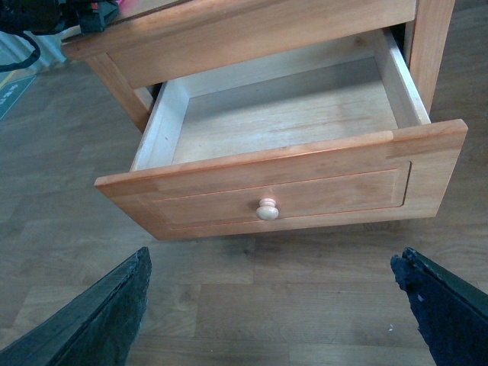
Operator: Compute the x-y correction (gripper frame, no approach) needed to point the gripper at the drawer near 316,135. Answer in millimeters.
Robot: Go 92 millimeters right and 83 millimeters down.
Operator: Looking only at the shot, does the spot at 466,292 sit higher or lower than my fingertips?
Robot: The spot at 466,292 is lower in the shot.
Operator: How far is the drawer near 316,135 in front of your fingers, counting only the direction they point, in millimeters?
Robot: 333 millimeters in the pointing direction.
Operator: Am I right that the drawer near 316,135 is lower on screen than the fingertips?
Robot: No.
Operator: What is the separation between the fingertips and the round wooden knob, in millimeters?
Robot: 230 millimeters away.
